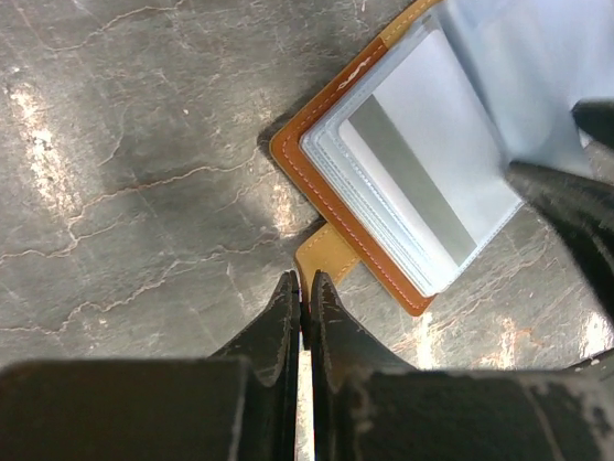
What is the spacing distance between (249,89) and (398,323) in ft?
0.41

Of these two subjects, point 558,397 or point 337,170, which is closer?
point 558,397

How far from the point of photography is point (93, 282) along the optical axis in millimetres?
148

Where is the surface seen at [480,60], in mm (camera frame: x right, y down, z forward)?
(66, -65, 162)

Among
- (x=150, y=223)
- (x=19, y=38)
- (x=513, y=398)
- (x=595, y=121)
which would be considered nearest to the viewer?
(x=513, y=398)

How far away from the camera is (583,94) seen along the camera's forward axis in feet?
0.60

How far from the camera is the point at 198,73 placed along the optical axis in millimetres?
140

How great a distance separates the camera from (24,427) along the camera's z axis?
0.03 meters

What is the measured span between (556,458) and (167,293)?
0.480 feet

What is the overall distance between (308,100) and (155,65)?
5.2 cm

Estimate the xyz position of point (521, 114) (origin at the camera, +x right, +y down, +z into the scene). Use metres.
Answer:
(0.088, -0.048, 0.175)

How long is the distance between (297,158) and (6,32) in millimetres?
91

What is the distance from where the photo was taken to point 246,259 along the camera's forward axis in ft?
0.54

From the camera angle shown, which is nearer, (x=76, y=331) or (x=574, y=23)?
(x=76, y=331)

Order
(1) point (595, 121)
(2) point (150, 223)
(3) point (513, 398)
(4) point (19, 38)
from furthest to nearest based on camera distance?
1. (1) point (595, 121)
2. (2) point (150, 223)
3. (4) point (19, 38)
4. (3) point (513, 398)

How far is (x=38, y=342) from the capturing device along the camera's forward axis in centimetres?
14.7

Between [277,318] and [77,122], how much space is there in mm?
88

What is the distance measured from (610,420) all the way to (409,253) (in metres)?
0.15

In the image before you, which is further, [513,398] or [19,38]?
[19,38]

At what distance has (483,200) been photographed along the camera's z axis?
185 mm

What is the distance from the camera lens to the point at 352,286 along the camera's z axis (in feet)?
0.61

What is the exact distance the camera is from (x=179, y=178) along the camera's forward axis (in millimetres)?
147

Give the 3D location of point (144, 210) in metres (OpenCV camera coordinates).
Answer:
(-0.055, -0.007, 0.146)
